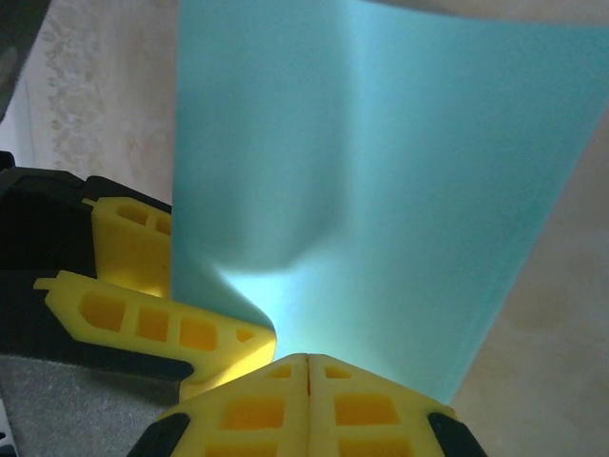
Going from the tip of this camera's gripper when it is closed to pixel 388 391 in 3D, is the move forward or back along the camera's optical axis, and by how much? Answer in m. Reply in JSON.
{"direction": "back", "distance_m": 0.022}

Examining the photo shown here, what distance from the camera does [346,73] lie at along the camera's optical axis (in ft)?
0.31

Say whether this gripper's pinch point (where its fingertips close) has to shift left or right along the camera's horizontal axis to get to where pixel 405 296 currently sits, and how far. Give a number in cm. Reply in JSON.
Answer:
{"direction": "right", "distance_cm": 2.4}

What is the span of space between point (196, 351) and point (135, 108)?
0.17m

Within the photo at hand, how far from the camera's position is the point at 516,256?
7.3 centimetres

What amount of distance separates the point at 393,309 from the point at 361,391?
0.03 m

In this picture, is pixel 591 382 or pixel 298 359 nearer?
pixel 591 382

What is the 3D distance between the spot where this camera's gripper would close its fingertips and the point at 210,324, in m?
0.03

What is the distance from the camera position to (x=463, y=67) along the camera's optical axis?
7.5 centimetres

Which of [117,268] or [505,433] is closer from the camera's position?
[505,433]

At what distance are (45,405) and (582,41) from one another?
11.9 cm

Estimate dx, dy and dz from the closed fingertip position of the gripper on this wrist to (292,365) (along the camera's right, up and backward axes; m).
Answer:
(-0.003, 0.006, 0.010)

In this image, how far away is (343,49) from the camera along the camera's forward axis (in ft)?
0.31

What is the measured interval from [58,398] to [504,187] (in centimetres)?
9.8

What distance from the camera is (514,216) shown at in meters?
0.07

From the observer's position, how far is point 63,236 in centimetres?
11.6

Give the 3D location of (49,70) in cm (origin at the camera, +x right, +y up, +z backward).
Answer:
(-25.4, 16.1, -36.8)

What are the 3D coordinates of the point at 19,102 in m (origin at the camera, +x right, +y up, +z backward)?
(-0.392, 0.179, -0.509)

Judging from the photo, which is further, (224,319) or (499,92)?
(224,319)

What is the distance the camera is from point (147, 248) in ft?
0.40

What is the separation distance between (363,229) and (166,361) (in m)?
0.06

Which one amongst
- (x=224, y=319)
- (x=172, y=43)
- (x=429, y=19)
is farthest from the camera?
(x=172, y=43)

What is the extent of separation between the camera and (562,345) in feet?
0.23

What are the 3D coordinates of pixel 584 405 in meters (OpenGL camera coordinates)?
(0.051, -0.031, -0.067)

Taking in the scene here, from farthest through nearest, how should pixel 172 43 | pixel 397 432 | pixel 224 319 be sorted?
pixel 172 43 > pixel 224 319 > pixel 397 432

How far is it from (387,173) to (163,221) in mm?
80

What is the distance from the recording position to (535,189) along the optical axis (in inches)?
2.71
